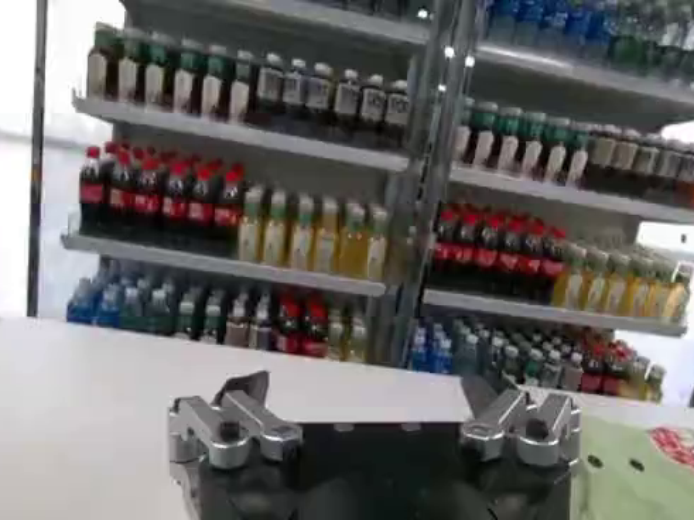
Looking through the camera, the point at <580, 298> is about 1.45 m away.
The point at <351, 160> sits 1.29 m from the camera.
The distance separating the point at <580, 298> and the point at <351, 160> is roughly 0.83 m.
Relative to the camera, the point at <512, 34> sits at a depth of 1.36 m.
